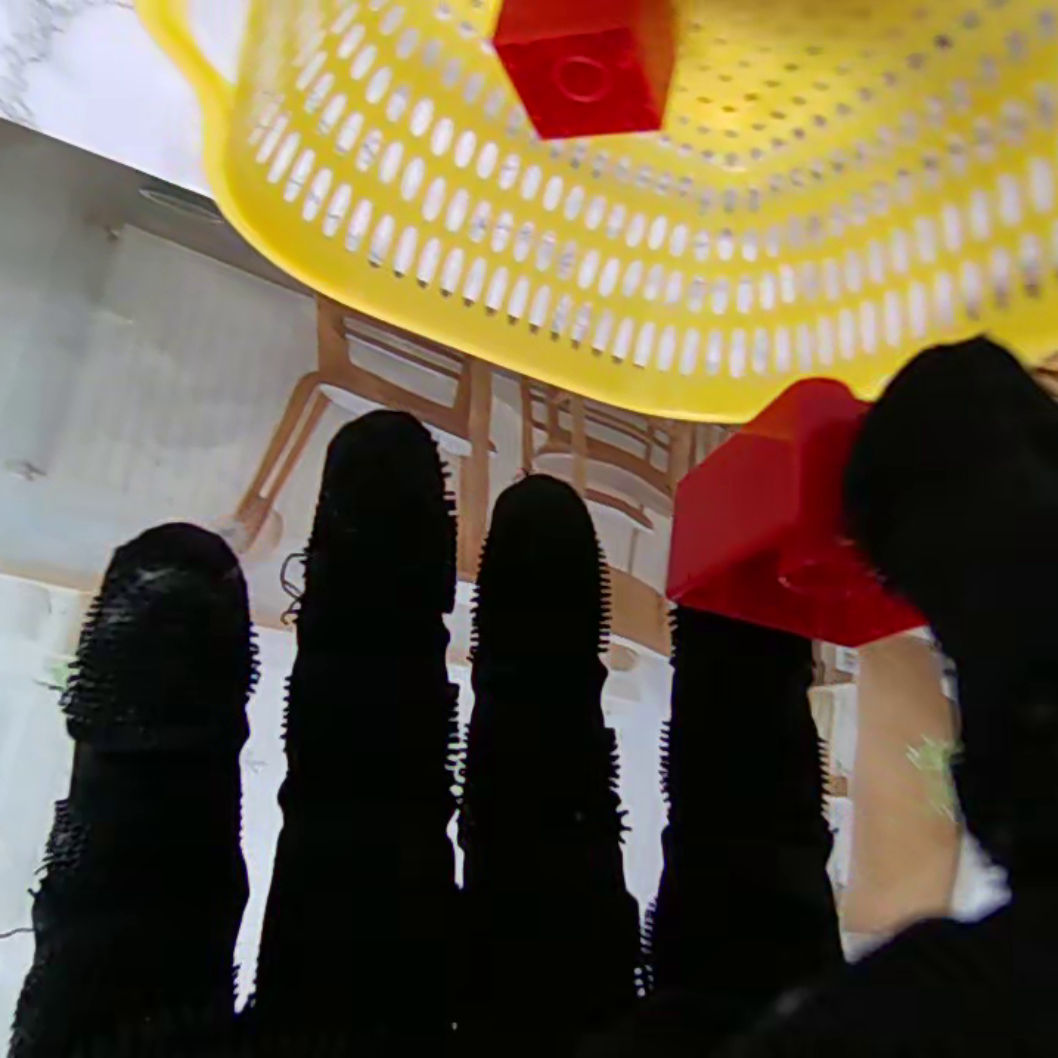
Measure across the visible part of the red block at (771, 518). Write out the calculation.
True span: about 2.8 cm
Endpoints: (747, 426), (803, 635)
Span in the image = sqrt((803 - 747)^2 + (635 - 426)^2) = 216 px
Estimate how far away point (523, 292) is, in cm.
22.1
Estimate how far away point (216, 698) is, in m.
0.10
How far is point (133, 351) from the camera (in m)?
0.52
